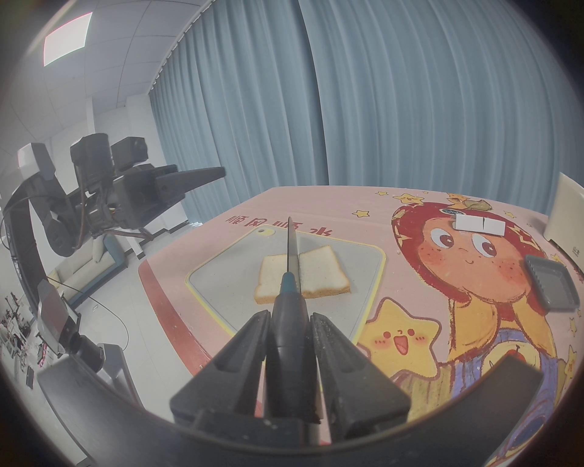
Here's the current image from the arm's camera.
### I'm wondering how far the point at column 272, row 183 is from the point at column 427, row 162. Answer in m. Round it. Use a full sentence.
A string stretched from the point at column 427, row 162 to the point at column 272, row 183 would measure 1.16 m.

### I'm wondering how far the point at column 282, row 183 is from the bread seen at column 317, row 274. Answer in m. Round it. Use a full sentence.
A string stretched from the bread seen at column 317, row 274 to the point at column 282, row 183 would measure 1.20 m.

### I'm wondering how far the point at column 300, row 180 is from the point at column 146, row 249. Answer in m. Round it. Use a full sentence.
A string stretched from the point at column 146, row 249 to the point at column 300, row 180 would measure 3.02 m.

